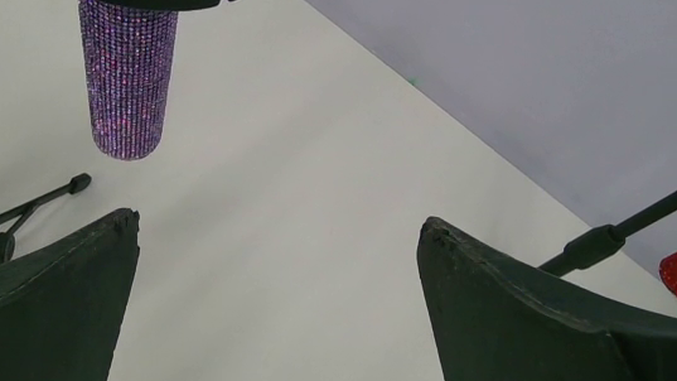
After spinning the image half a turn, is the purple glitter microphone near <129, 41> on the right-hand side?
=> yes
Would a person facing the camera need to reach to their right to get the purple glitter microphone near <129, 41>?
=> yes
